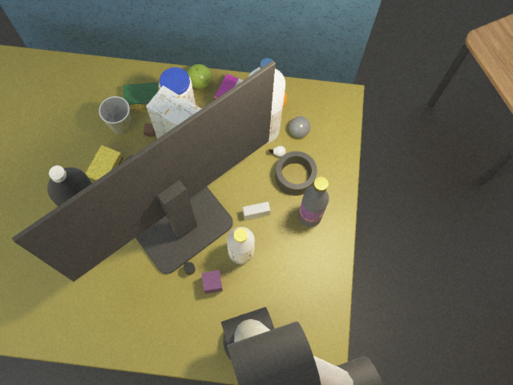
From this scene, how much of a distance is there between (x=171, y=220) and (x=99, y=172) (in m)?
0.301

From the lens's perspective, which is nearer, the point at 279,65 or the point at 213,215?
the point at 213,215

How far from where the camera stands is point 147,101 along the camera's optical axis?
4.922 feet

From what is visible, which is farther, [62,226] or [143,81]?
[143,81]

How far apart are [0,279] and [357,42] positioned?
46.26 inches

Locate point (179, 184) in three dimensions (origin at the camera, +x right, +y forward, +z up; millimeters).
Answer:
(-158, 1155, 17)

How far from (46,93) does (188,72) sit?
0.394 m

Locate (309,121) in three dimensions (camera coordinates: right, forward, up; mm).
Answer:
(137, 1475, 185)

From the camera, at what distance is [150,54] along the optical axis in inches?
73.87

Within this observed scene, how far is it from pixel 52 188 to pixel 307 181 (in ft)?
1.969

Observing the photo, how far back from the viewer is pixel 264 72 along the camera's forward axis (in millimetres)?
1028

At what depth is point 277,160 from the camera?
4.861ft

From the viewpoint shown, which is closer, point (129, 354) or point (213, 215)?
point (129, 354)

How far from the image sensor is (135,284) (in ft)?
4.476

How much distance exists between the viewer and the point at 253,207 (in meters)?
1.396

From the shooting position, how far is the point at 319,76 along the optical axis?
188.3cm

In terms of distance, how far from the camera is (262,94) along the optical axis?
110.0 centimetres
